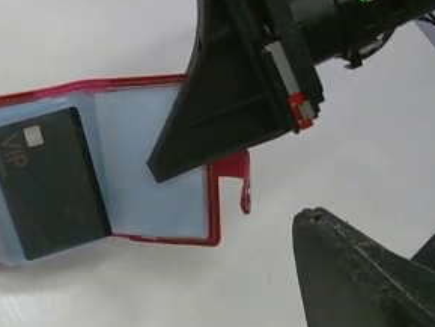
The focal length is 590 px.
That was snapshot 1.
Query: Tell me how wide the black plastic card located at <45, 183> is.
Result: My estimate is 52 millimetres.
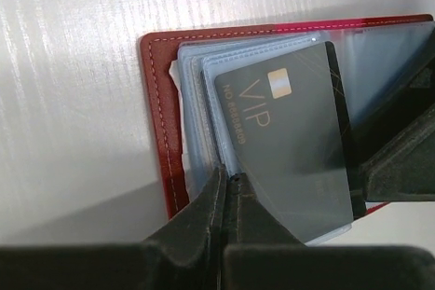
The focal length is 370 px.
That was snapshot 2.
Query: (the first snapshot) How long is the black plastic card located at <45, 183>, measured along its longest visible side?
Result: Approximately 80 millimetres.
